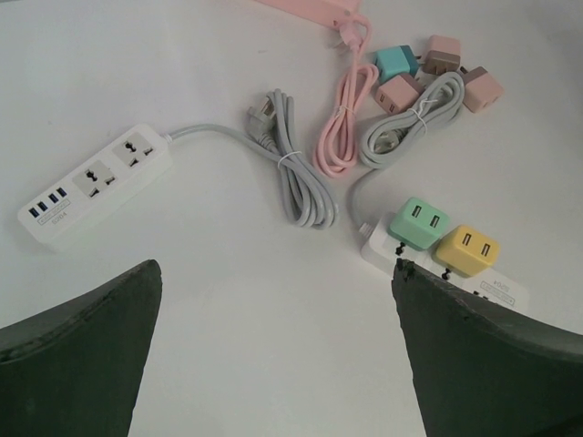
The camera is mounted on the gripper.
If the white power strip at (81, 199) stays put and the green plug at (419, 223) is nudged sideways toward it, is the green plug at (419, 223) nudged left or right?
=> left
If the gripper were directly over the green plug at (419, 223) but should be over the white power strip, which way should it shift to correct the error, right or left?
=> left
